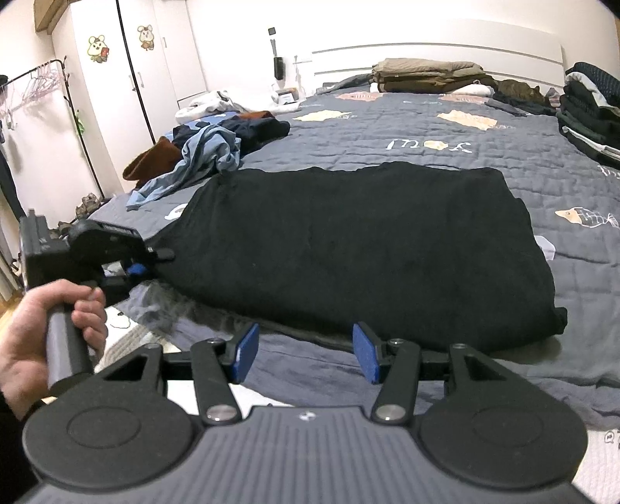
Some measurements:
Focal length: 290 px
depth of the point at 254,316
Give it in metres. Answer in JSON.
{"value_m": 0.276}
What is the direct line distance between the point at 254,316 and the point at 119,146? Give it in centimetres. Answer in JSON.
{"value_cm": 211.4}
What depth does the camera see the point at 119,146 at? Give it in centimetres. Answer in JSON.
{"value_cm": 167.2}
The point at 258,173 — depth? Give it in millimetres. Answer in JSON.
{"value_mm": 509}
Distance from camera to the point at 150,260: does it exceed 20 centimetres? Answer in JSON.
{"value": true}
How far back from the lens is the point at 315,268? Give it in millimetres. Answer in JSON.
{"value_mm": 287}
